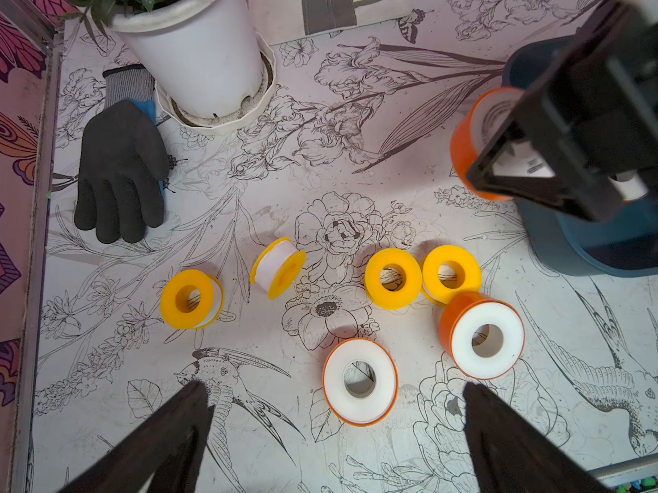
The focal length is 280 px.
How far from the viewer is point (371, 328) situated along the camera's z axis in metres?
0.30

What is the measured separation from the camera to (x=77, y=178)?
0.35 m

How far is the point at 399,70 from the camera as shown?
1.233ft

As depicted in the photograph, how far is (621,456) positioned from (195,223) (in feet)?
1.60

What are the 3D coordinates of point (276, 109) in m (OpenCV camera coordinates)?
(-0.071, -0.176, 0.379)

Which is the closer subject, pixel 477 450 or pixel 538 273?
pixel 477 450

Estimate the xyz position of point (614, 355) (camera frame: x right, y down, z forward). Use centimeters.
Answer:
(28.4, 10.2, 26.8)

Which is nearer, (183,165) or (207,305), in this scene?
(207,305)

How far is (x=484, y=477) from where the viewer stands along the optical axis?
8.4 centimetres

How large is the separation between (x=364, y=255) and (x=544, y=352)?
20.5 centimetres

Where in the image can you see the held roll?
(466,141)

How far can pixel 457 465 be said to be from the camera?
25.8 cm

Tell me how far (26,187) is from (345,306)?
0.51 metres

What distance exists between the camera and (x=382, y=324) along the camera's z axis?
0.30 meters

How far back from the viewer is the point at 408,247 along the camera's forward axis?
314mm

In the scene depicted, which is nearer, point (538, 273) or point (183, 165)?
point (538, 273)

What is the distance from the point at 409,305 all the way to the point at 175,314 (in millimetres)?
246

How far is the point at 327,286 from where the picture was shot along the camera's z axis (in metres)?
0.31
